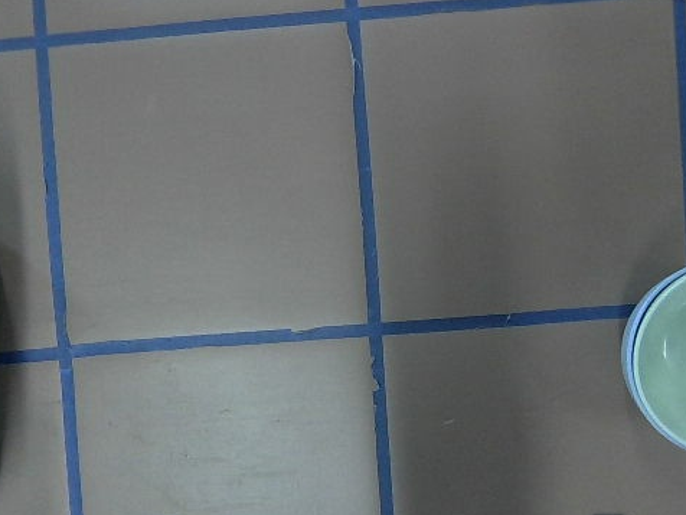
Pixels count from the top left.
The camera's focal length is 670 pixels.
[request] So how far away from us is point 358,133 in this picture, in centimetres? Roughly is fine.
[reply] Close to 52 centimetres.
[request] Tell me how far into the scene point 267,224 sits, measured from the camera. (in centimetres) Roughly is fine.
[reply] 52 centimetres.
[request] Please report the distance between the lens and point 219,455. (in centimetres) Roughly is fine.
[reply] Approximately 53 centimetres.
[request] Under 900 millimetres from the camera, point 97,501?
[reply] Yes.
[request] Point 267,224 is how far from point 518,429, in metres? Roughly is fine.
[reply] I get 0.25 metres.
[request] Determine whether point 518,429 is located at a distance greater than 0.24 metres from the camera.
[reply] Yes.
